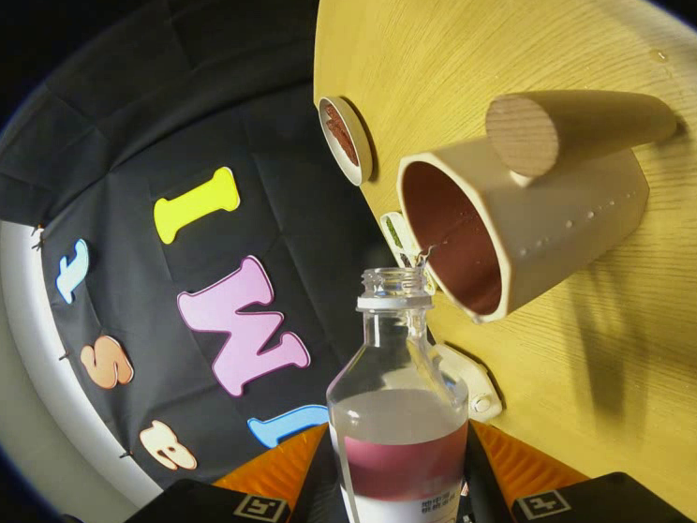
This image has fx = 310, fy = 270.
(1) Which one is closer up, the bottle seen at (397, 419) or the point at (542, 171)?
Solution: The point at (542, 171).
(2) Which one is closer up, the point at (615, 257) or the cup seen at (523, 223)?
Solution: The cup seen at (523, 223).
(3) Which one is closer up, the point at (244, 503) or the point at (273, 405)?
Solution: The point at (244, 503).
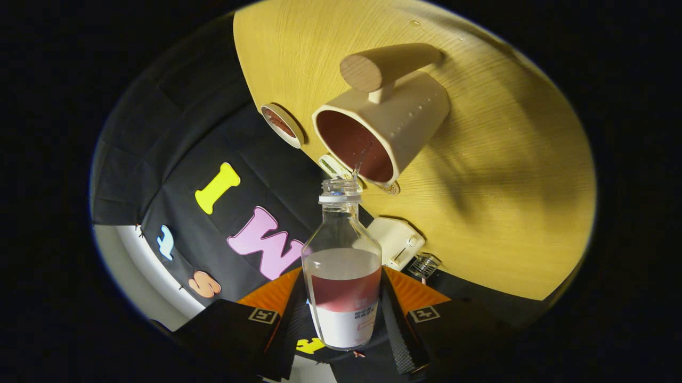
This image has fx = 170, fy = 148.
(4) Which one is closer up, the point at (286, 86) or the point at (366, 159)?
Solution: The point at (366, 159).
(5) Which one is closer up, the point at (490, 164) or the cup seen at (381, 128)?
Solution: The cup seen at (381, 128).
(6) Which one is closer up, the point at (489, 217) or the bottle seen at (343, 266)?
Solution: The bottle seen at (343, 266).
